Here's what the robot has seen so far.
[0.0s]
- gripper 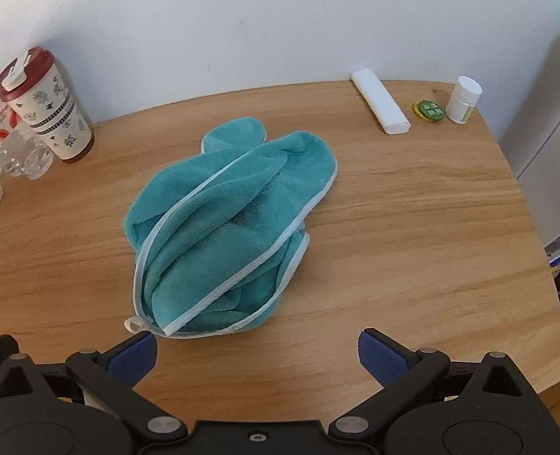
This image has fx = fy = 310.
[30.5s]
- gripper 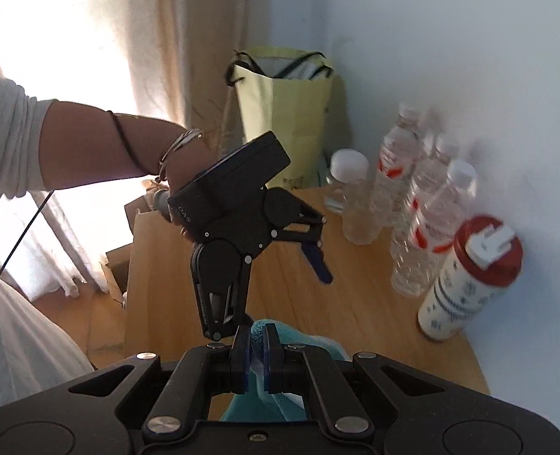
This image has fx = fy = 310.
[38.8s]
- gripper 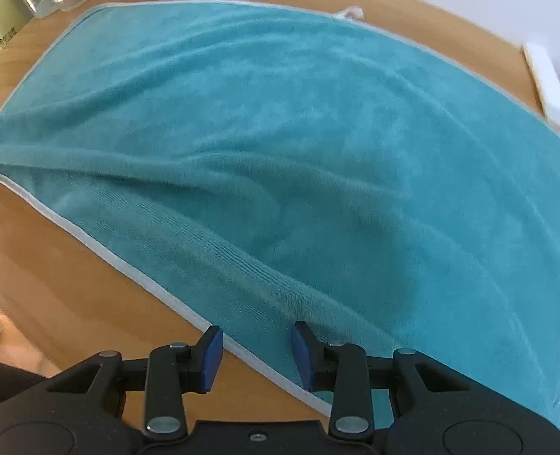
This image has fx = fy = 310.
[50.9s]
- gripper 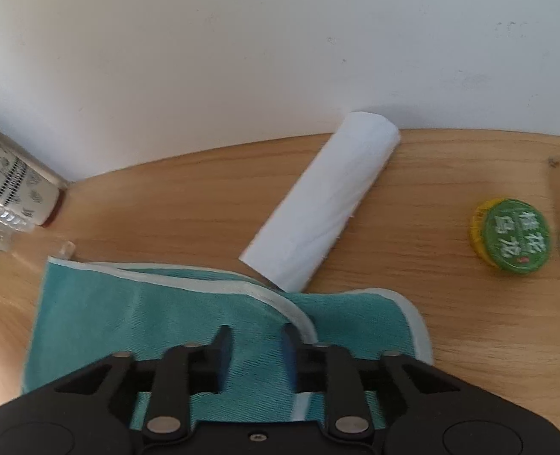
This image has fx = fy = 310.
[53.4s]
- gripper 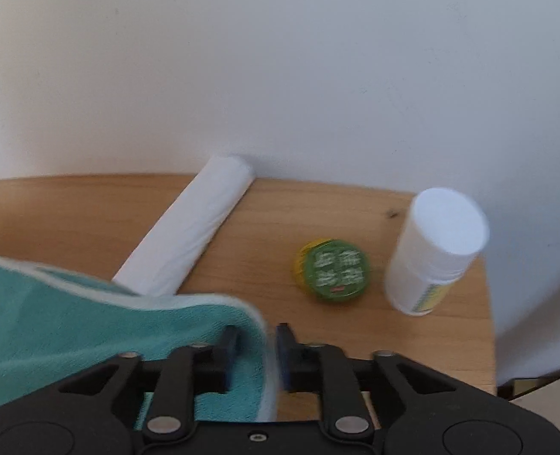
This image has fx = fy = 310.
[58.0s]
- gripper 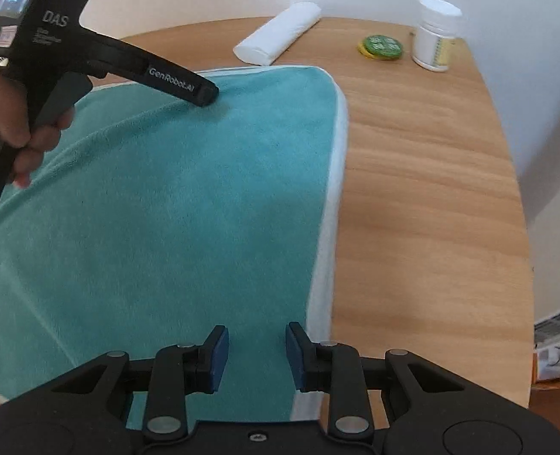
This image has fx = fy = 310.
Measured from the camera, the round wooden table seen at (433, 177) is 8.4 in away.
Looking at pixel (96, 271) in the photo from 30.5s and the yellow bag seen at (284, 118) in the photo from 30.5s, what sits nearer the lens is the yellow bag seen at (284, 118) in the photo from 30.5s.
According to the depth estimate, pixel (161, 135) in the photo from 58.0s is 10.0 in from the camera.
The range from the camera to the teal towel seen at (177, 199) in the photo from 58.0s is 8.7 in.
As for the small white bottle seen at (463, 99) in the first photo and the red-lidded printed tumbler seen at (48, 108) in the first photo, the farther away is the small white bottle.
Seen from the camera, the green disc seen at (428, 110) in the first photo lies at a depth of 16.4 in.
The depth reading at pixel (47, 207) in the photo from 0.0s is 14.4 in.
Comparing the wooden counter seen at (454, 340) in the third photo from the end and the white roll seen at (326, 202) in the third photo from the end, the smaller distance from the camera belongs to the wooden counter.
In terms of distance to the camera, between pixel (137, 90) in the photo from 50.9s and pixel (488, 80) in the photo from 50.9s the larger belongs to pixel (137, 90) in the photo from 50.9s.
